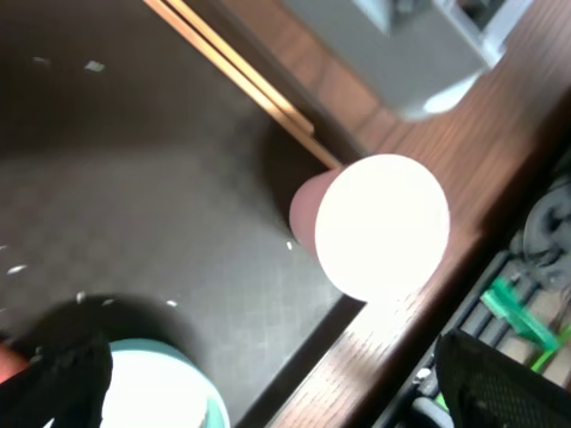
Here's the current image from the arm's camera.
[request] Find the depth of point (14,250). [cm] Roughly is fine. Say it as you would aloud.
[reply] Twenty-three centimetres
[request] Which one is closer to the lens, point (485,303) or point (46,300), in this image?
[reply] Point (46,300)
[request] Determine whether point (514,318) is located at a distance greater than 70 centimetres from the camera.
[reply] No
[request] Estimate the true distance between point (514,318) and point (376,320). [cm] Roughly is fine. Say it as you would aloud.
[reply] Eleven centimetres
